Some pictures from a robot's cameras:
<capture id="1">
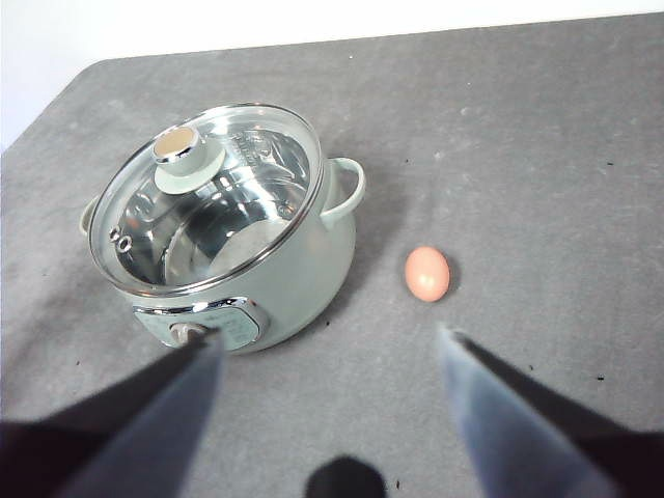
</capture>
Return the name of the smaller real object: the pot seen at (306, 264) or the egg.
the egg
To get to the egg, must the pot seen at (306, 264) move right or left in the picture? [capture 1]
right
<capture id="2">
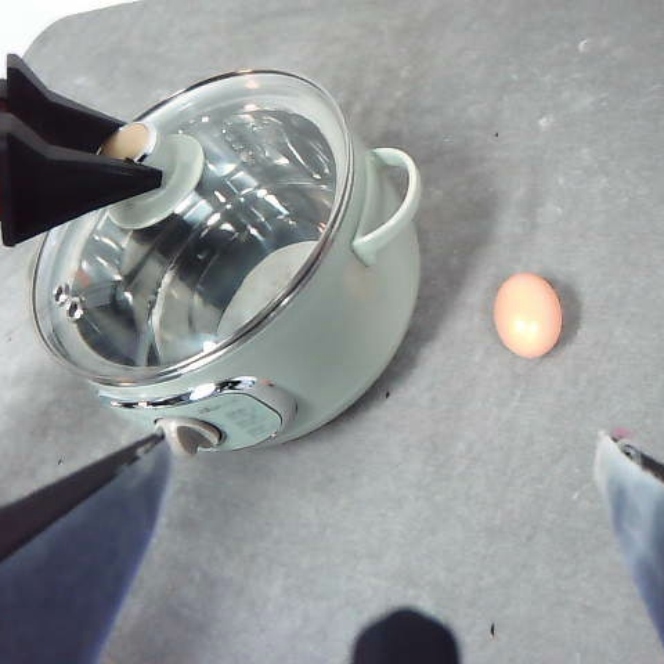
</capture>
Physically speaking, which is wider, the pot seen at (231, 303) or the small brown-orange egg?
the pot
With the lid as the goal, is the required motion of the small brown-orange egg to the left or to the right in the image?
left
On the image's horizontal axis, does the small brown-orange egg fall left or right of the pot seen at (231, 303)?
right
